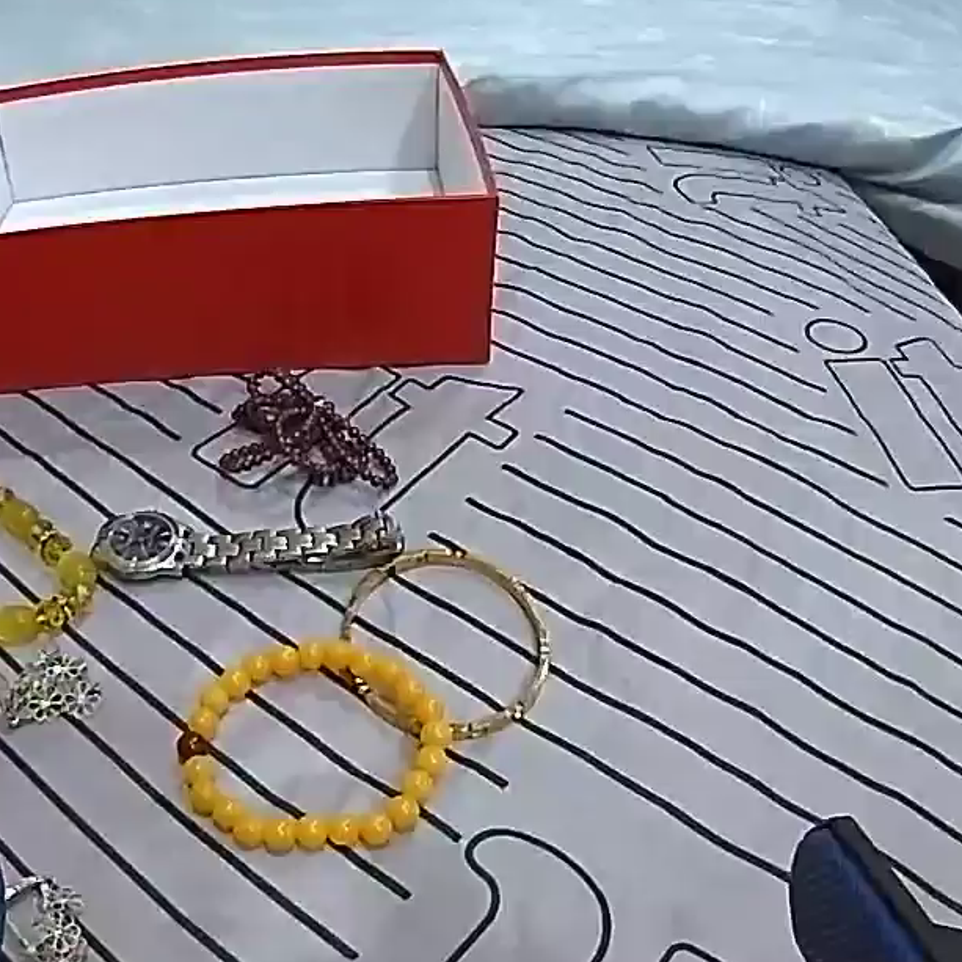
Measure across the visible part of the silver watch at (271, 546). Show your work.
True size ≈ 9.0 cm
Endpoints: (94, 546), (400, 546)
Size in pixels = 400 − 94 = 306 px
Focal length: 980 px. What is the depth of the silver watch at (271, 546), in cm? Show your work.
Distance = focal length × true size / size in pixels = 980 × 9.0 / 306 = 28.8 cm
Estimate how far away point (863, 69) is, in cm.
56.6
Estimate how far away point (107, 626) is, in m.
0.264
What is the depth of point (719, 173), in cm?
47.2
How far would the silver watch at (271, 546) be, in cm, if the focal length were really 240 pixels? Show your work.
Distance = focal length × true size / size in pixels = 240 × 9.0 / 306 = 7.1 cm
